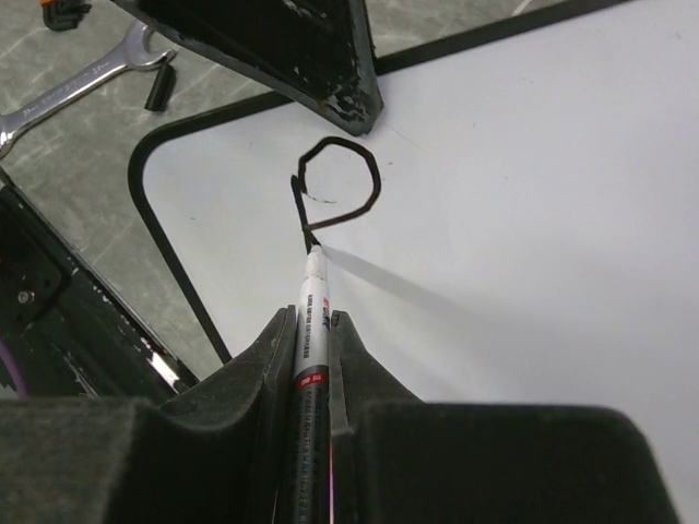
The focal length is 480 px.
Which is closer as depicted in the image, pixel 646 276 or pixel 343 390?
pixel 343 390

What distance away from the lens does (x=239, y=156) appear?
0.18 meters

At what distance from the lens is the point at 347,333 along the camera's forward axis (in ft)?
0.39

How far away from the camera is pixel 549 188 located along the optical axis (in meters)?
0.18

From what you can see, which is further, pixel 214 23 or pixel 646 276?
pixel 646 276

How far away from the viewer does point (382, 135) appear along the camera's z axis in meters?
0.17

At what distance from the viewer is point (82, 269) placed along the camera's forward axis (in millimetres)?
402

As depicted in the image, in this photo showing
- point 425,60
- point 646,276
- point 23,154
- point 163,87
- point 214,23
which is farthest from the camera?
point 23,154

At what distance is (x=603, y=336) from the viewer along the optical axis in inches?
8.06

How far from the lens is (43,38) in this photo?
1.411ft

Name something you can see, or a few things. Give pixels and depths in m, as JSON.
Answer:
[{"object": "marker", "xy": [310, 294], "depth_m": 0.149}]

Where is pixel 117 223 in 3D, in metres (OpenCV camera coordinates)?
(-0.200, -0.033, 0.398)

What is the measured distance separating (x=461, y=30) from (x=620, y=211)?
23.2 centimetres

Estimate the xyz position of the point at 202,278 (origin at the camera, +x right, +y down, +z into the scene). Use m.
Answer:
(-0.067, 0.008, 0.214)

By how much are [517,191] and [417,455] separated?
16.1 cm

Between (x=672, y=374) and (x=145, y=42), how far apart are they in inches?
17.49

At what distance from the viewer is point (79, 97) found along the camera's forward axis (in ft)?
1.36

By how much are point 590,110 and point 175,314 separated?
12.88 inches
